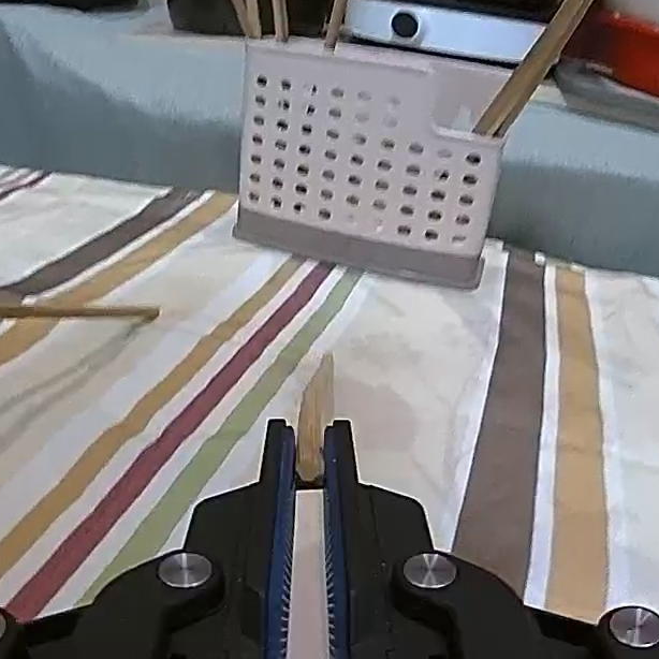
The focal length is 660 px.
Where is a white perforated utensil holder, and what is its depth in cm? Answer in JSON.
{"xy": [365, 164], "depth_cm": 43.5}
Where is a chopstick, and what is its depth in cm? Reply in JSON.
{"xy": [509, 101], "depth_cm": 38.1}
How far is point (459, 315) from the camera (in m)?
0.412
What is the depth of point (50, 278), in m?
0.403
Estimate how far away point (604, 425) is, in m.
0.310
